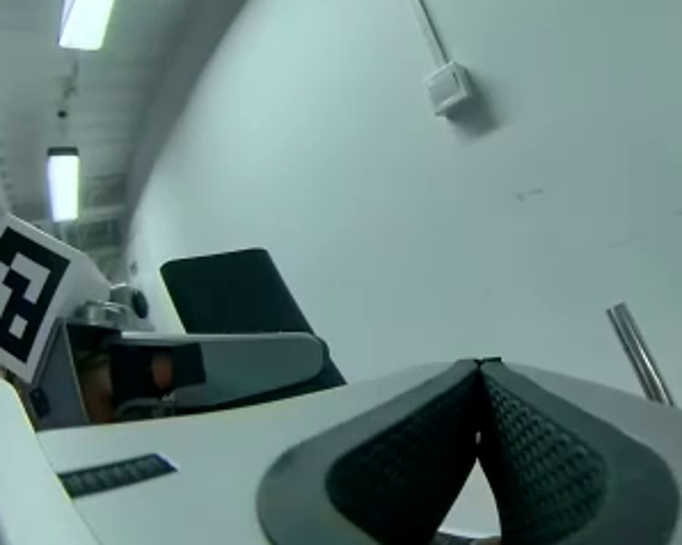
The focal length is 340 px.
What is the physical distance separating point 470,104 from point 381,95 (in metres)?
0.258

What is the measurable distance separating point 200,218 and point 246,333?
1.768 meters

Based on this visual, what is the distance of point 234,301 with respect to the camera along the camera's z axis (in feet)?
0.710

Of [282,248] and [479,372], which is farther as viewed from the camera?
[282,248]

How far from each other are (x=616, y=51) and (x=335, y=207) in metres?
0.817

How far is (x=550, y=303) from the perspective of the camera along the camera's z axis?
0.620m

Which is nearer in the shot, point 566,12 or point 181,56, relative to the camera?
point 566,12

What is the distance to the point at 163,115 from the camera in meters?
2.056

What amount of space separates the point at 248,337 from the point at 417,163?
0.677 meters

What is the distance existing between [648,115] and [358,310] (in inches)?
35.11

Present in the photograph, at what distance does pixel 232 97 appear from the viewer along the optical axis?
1352 mm

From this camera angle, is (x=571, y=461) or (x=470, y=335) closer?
(x=571, y=461)

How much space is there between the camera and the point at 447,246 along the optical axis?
0.766 m

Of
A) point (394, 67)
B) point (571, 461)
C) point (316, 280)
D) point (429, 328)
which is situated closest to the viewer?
point (571, 461)

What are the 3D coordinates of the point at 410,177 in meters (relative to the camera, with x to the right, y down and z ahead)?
(0.156, -0.221, 0.791)

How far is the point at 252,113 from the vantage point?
1255mm

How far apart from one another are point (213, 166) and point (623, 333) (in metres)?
1.641

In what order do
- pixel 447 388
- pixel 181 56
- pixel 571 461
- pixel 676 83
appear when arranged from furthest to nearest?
pixel 181 56
pixel 676 83
pixel 447 388
pixel 571 461

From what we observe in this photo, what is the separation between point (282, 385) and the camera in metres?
0.194

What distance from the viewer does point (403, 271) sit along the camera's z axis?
2.901ft

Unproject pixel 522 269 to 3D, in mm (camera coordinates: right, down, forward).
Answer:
(361, 6, 644)

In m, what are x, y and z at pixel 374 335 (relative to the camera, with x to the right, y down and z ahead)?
(0.090, 0.181, 1.037)

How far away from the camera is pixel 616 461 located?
51 millimetres
